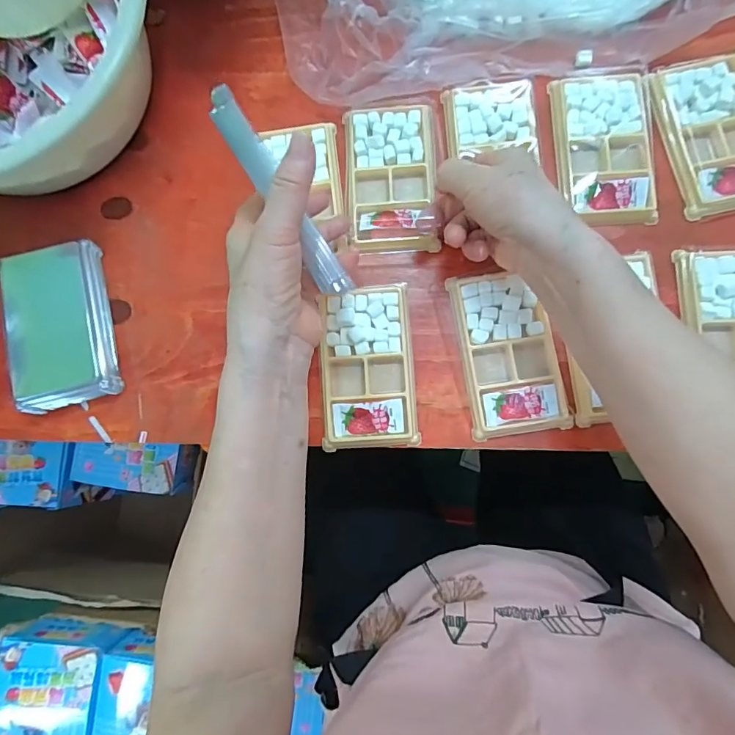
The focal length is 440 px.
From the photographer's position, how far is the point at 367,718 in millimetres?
262

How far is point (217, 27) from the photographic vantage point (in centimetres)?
42.8

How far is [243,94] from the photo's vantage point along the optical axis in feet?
1.381

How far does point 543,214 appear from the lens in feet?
0.922

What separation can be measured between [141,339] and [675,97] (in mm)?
514

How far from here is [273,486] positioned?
0.277 meters

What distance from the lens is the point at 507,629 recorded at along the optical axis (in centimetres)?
32.6

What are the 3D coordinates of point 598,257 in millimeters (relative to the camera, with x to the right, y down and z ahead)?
(142, -67, 271)

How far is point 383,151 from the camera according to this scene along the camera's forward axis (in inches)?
15.62

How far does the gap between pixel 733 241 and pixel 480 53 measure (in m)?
0.276

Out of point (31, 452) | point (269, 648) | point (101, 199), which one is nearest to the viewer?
point (269, 648)

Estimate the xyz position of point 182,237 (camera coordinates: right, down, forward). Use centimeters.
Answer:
(-17.0, -11.9, 40.6)

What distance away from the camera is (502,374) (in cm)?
37.0

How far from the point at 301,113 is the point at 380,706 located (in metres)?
0.483

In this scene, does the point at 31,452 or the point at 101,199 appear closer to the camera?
the point at 101,199

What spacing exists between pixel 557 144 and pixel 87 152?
1.308 feet

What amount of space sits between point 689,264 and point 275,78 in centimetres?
40.8

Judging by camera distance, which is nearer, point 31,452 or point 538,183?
point 538,183

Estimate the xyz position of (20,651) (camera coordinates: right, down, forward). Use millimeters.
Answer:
(-489, 399, 624)

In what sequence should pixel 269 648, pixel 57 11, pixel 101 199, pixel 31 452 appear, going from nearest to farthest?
pixel 269 648 → pixel 57 11 → pixel 101 199 → pixel 31 452

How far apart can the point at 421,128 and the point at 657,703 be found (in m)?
0.438

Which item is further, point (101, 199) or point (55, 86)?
point (101, 199)

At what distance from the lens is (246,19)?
432 mm
